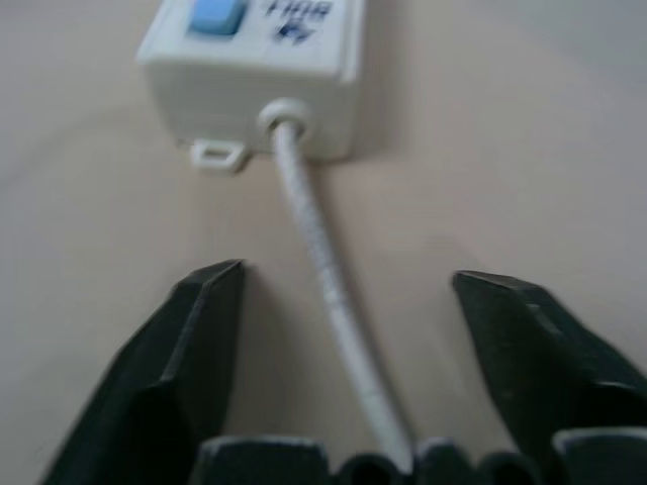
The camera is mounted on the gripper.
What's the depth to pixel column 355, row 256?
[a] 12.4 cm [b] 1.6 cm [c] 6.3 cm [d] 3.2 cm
[a]
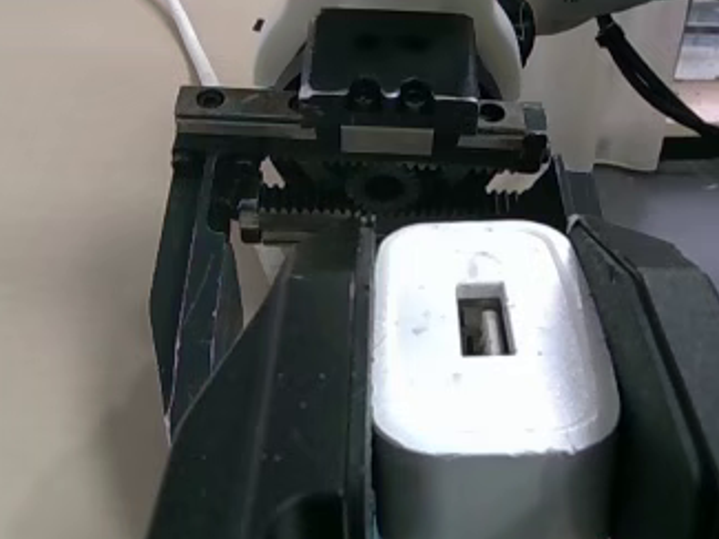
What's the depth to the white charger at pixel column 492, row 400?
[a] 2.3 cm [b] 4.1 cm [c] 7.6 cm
[c]
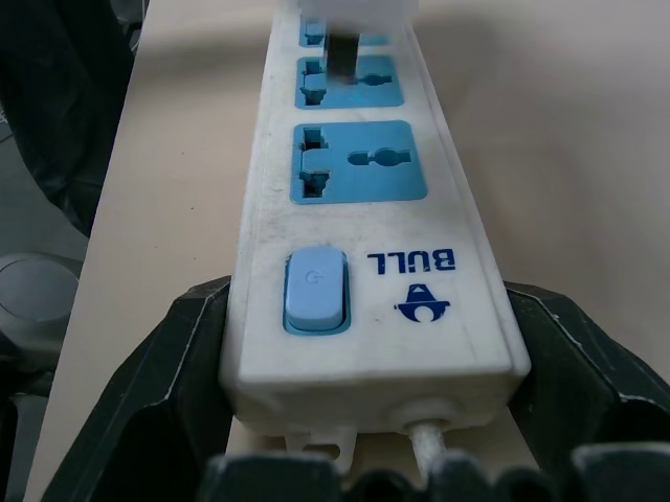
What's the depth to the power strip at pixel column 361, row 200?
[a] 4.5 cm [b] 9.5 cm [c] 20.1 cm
[b]
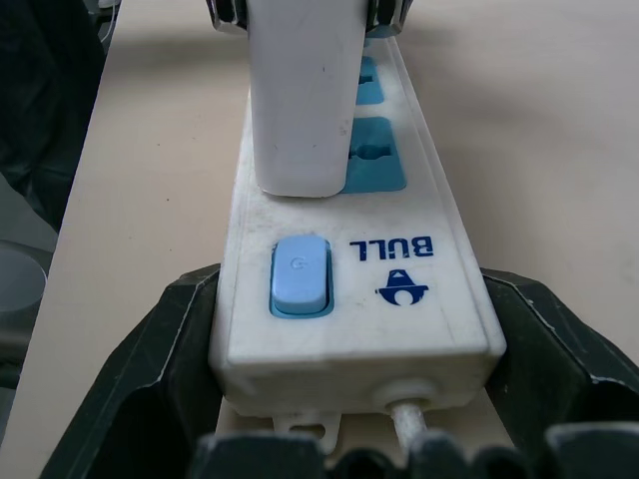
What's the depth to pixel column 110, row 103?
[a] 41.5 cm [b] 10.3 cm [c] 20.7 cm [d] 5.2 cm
[c]
